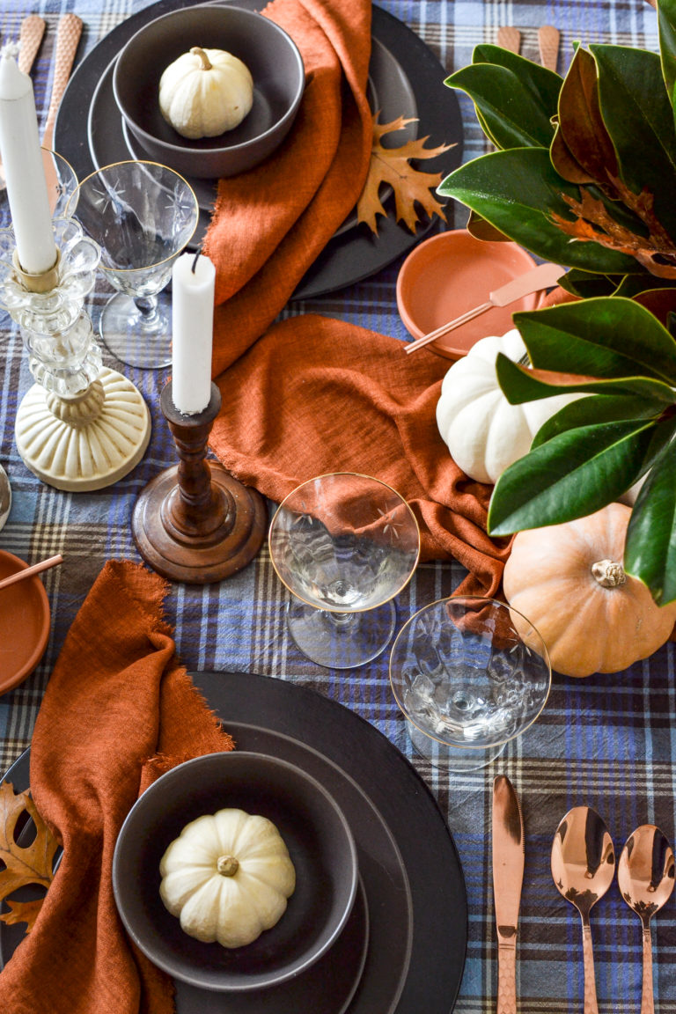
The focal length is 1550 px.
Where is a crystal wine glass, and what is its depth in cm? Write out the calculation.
Position in the image: (138, 253)
Edges: (134, 161), (140, 366)
Size in pixels = √((140 - 134)² + (366 - 161)²) = 205 px
Physical size ≈ 14.9 cm
Distance from the camera = focal length · physical size / size in pixels = 1550 · 14.9 / 205 = 112.7 cm
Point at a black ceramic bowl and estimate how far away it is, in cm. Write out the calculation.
Position in the image: (301, 840)
Edges: (113, 878), (356, 860)
Size in pixels = √((356 - 113)² + (878 - 860)²) = 244 px
Physical size ≈ 15.1 cm
Distance from the camera = focal length · physical size / size in pixels = 1550 · 15.1 / 244 = 95.9 cm
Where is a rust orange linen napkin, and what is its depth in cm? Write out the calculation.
Position in the image: (355, 430)
Edges: (246, 355), (507, 541)
Size in pixels = √((507 - 246)² + (541 - 355)²) = 320 px
Physical size ≈ 23.9 cm
Distance from the camera = focal length · physical size / size in pixels = 1550 · 23.9 / 320 = 115.8 cm
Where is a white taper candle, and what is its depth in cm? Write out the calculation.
Position in the image: (192, 331)
Edges: (189, 414), (194, 253)
Size in pixels = √((194 - 189)² + (414 - 253)²) = 161 px
Physical size ≈ 9.5 cm
Distance from the camera = focal length · physical size / size in pixels = 1550 · 9.5 / 161 = 91.5 cm
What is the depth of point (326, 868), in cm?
96.8
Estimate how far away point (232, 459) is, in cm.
113.2
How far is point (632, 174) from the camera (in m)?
0.89
